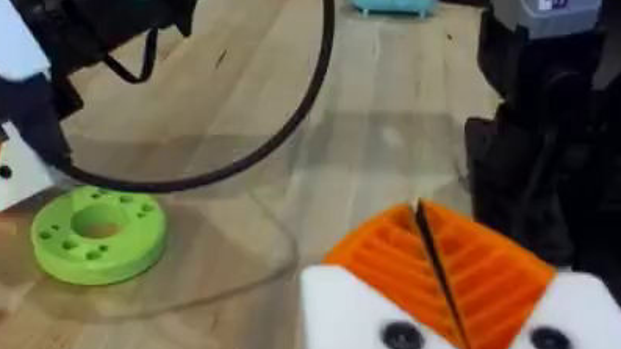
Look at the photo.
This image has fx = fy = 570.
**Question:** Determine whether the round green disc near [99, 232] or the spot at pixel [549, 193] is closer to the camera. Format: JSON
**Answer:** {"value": "round green disc near [99, 232]"}

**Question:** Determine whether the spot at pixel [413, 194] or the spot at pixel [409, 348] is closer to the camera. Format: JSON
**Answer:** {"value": "spot at pixel [409, 348]"}

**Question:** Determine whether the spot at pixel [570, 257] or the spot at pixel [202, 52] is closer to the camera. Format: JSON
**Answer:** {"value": "spot at pixel [570, 257]"}

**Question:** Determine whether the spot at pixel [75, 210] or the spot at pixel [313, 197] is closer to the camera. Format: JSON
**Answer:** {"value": "spot at pixel [75, 210]"}

